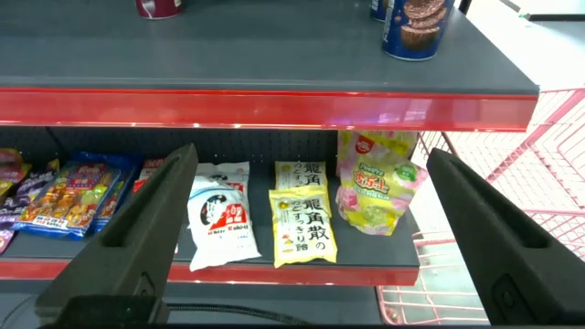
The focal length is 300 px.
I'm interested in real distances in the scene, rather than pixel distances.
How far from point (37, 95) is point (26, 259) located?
1.301ft

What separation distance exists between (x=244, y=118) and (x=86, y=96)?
145mm

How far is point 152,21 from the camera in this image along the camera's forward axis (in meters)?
0.39

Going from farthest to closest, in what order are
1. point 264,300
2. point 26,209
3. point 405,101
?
point 264,300 → point 26,209 → point 405,101

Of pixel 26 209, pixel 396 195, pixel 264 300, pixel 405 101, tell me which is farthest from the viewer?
pixel 264 300

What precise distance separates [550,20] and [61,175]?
2.95 metres

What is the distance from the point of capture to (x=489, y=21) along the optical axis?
7.311ft

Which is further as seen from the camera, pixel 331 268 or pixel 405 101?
pixel 331 268

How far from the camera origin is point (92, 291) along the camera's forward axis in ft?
0.22

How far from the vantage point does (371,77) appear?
280mm

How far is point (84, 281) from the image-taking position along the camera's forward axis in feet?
0.23

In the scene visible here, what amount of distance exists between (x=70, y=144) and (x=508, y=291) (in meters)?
0.77

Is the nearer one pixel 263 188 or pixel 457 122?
pixel 457 122

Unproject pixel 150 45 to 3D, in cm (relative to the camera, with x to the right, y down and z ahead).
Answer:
(-15.7, -14.0, 33.2)

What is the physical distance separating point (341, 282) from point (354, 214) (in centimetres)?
12.2

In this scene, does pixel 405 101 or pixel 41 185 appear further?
pixel 41 185

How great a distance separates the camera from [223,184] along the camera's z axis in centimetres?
58.5

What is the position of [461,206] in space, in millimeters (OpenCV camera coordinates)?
(60, 12, 109)

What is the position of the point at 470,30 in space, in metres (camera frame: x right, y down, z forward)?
(0.216, -0.174, 0.369)

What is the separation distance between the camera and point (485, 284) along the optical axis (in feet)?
0.31

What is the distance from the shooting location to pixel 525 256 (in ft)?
0.26

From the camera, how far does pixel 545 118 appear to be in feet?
2.04

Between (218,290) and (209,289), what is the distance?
2.4 cm
